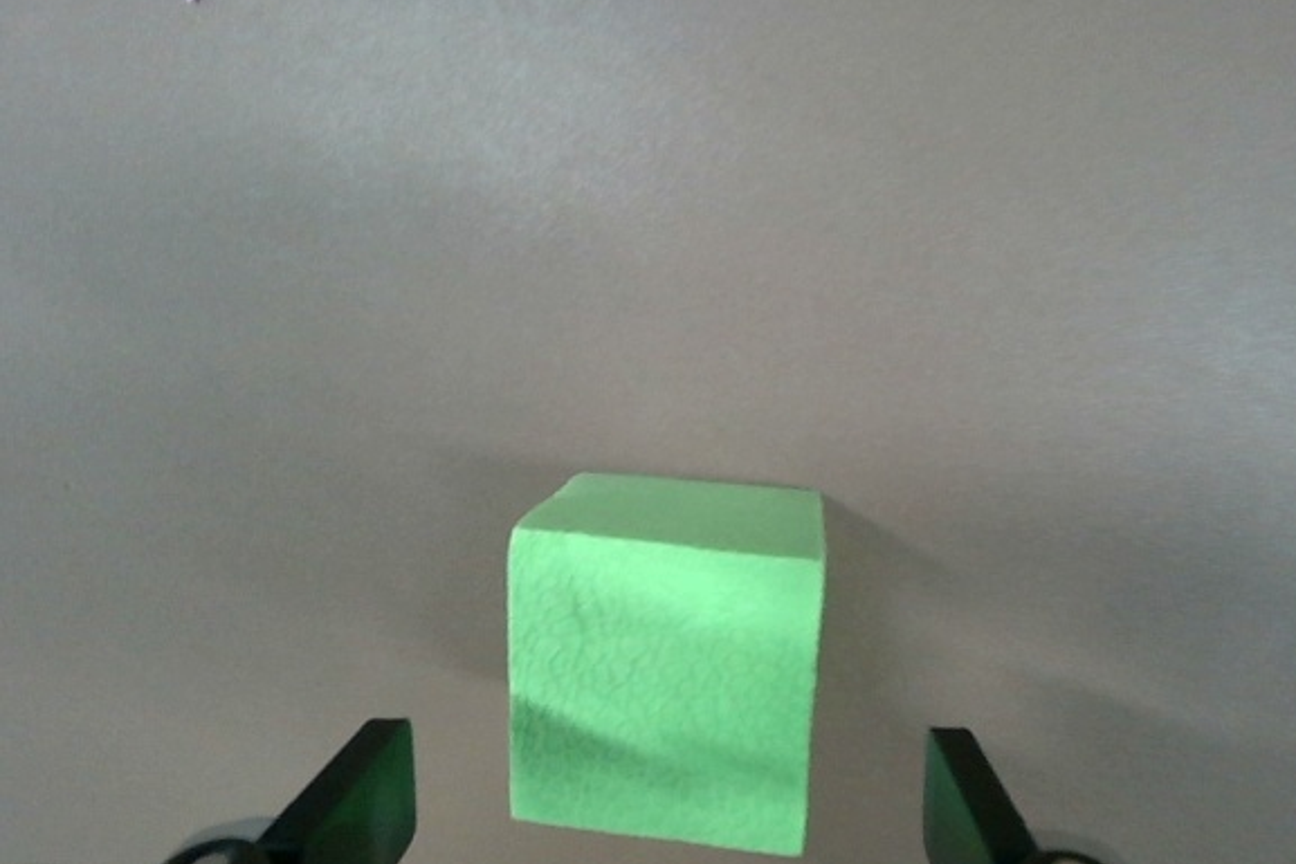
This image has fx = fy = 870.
Prompt: Measure the width of the green block at (661, 658) from the image.
Response: Maybe 5.8 cm.

Prompt: Tell me how far into the scene the green block at (661, 658) sits, measured from the camera.
Response: Estimated at 16.3 cm.

